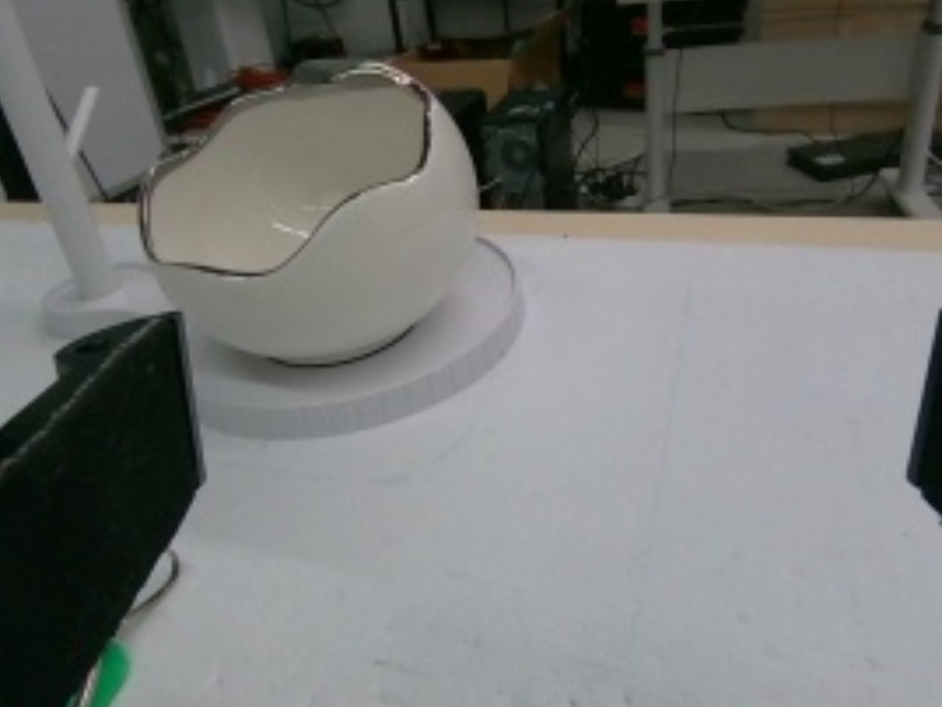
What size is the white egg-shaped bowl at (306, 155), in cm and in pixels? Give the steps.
Physical size ~ 12.2 cm
Opposite edges: (157, 266), (474, 180)
Apparent size = sqrt((474 - 157)**2 + (266 - 180)**2) = 328 px
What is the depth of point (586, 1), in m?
2.75
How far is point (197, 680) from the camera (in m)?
0.20
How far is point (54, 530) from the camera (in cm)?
6.2
